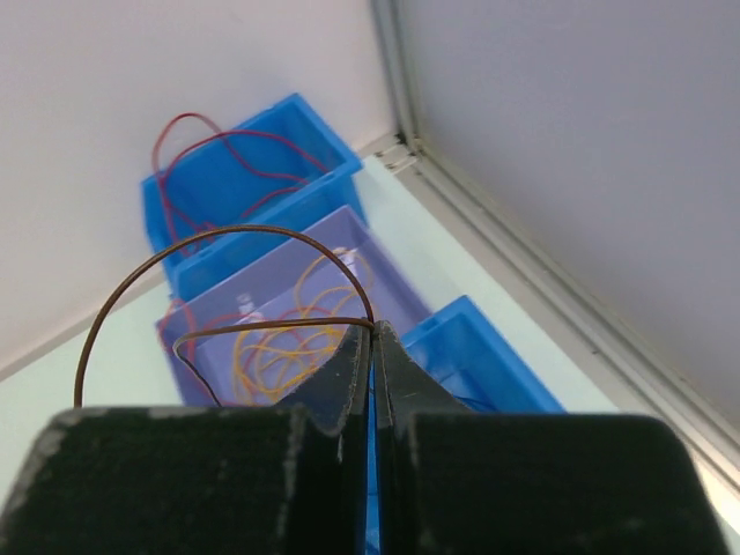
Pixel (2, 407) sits 0.52 m from the camera.
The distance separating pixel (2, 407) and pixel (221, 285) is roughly 0.32 m.
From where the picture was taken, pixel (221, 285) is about 0.45 m away.
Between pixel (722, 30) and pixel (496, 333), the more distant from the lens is pixel (496, 333).
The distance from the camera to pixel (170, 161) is 0.50 m.
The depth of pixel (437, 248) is 0.50 m.
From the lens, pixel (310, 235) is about 0.47 m away.
